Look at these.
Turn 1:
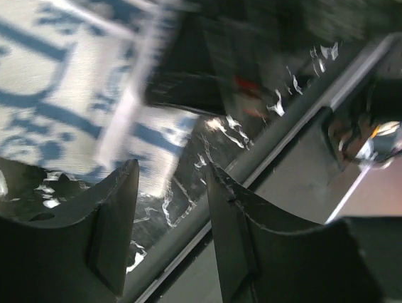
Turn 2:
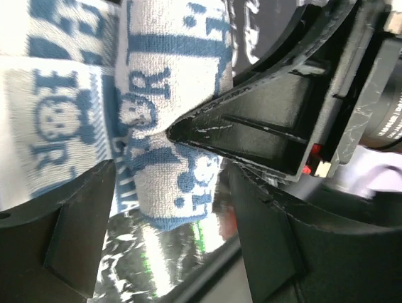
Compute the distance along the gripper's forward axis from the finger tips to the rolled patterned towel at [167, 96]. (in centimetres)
3.4 centimeters
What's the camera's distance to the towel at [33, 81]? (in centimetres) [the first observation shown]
18.2 centimeters
